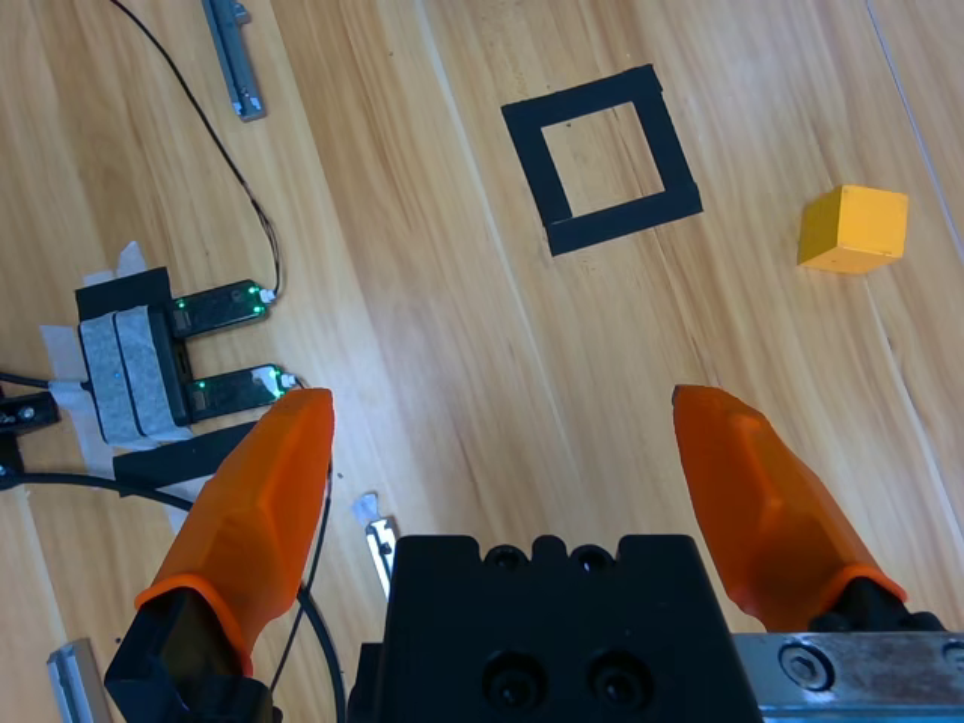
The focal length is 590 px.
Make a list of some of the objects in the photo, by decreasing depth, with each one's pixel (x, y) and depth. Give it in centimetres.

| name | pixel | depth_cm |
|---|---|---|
| black square tape outline | [680, 199] | 37.3 |
| yellow cube | [856, 229] | 33.7 |

